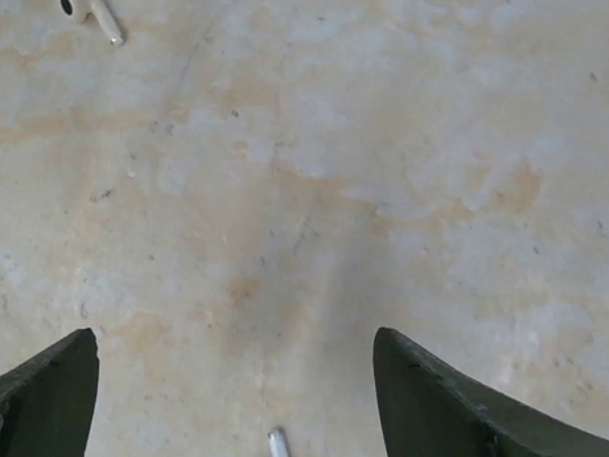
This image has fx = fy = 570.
Centering the tool tip on the tiny white earbud at (x=81, y=1) calls for a sideways translation of 0.066 m to the left.
The distance from the camera to the tiny white earbud at (x=81, y=1) is 0.236 m.
